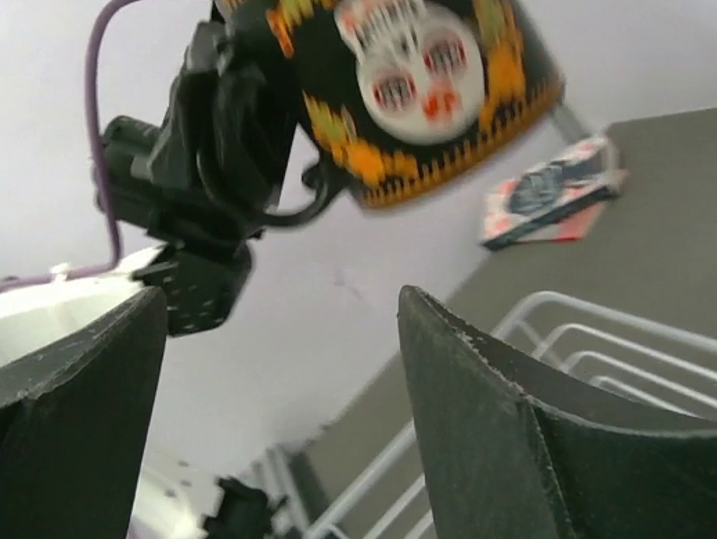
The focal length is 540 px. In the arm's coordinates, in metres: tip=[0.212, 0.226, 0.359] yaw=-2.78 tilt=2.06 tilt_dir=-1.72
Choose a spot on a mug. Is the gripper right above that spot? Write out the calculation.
Mug: pixel (371, 3)
Where the gripper would land: below the picture
Error right in the picture ≈ 0.081 m
Error up in the picture ≈ 0.053 m
Picture right, in the arm's axes = (cos(yaw), sin(yaw)) = (cos(-2.78), sin(-2.78)) = (-0.935, -0.354)
Picture up, in the arm's axes = (-sin(yaw), cos(yaw)) = (0.354, -0.935)
Move = error right × picture right + error up × picture up = 0.081 × (-0.935, -0.354) + 0.053 × (0.354, -0.935) = (-0.057, -0.078) m
New position = tip + move = (0.212, 0.226) + (-0.057, -0.078) = (0.155, 0.148) m
Distance to move = √((-0.057)² + (-0.078)²) = 0.097 m
Lined up (within 0.02 m)? 0.097 ≥ 0.02, so no
